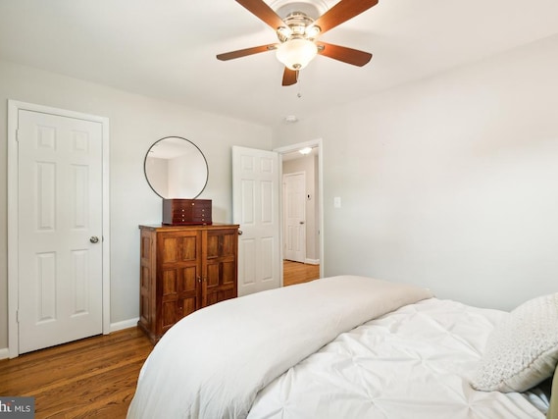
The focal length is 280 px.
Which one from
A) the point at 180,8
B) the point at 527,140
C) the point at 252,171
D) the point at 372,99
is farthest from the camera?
the point at 252,171

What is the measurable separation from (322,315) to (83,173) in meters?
2.50

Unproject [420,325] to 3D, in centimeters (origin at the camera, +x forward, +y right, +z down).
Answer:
(131, 65, 53)

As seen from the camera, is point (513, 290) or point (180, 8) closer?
point (180, 8)

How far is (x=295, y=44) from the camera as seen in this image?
157 centimetres

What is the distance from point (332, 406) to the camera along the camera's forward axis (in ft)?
2.61

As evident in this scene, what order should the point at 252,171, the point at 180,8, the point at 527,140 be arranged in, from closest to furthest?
the point at 180,8 < the point at 527,140 < the point at 252,171

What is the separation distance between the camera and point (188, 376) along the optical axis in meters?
1.01

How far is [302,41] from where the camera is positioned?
156 centimetres

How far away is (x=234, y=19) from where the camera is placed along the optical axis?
69.2 inches

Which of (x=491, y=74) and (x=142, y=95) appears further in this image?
(x=142, y=95)

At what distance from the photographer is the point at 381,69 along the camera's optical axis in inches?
94.3

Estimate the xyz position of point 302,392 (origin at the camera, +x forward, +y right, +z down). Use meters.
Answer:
(0.85, 0.07, 0.55)

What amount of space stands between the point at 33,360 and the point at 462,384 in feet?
9.57

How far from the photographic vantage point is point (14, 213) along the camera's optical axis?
2290 mm

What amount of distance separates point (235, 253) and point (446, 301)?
79.7 inches

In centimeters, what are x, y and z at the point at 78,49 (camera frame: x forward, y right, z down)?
(210, -147, -117)

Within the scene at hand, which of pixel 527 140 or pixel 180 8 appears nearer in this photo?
pixel 180 8

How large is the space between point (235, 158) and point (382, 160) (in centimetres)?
173

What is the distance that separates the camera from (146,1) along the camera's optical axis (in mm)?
1619

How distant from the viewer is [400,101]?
2.72m

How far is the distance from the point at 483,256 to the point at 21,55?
3.91 metres

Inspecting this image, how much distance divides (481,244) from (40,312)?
366 cm
